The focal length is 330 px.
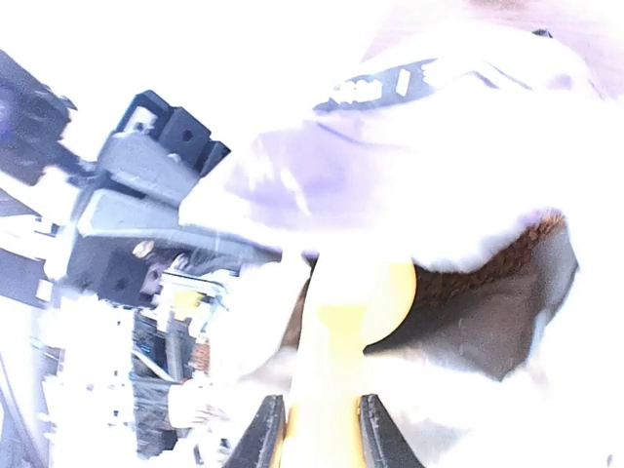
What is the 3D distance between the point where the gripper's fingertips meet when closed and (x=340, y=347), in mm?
21

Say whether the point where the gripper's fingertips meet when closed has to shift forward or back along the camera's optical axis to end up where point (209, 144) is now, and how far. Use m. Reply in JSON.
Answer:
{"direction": "forward", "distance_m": 0.069}

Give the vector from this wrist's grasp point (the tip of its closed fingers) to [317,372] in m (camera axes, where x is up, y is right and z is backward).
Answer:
(0.012, -0.002, -0.001)

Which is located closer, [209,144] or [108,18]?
[209,144]

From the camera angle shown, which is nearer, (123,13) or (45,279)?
(123,13)

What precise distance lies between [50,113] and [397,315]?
0.15m

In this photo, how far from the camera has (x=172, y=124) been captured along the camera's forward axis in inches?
5.81

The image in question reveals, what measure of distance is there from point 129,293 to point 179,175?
0.244 ft

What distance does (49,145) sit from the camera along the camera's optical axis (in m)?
0.09

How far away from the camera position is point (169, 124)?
5.78 inches

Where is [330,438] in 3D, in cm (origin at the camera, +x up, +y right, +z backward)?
(-5.2, 0.3, -7.3)

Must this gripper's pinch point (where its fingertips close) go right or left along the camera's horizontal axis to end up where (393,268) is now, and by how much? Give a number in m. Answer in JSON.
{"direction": "right", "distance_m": 0.030}

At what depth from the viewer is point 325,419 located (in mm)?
78

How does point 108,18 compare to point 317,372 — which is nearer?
point 317,372

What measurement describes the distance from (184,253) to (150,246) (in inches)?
0.62

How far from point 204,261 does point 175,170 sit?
4.4 cm

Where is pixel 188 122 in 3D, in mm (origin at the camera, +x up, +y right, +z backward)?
(56, -66, -155)

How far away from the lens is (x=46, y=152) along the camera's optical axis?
0.304 ft

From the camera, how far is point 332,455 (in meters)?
0.07

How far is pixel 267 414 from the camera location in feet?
0.26

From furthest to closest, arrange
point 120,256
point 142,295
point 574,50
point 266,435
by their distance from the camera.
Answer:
point 574,50, point 142,295, point 120,256, point 266,435

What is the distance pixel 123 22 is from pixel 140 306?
0.54 meters

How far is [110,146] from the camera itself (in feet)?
0.36

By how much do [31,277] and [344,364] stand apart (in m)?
0.90

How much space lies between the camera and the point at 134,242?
105 mm

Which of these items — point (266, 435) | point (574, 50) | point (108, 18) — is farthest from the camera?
point (108, 18)

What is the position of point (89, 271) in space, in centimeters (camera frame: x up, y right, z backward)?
(-1.6, -9.3, -11.3)
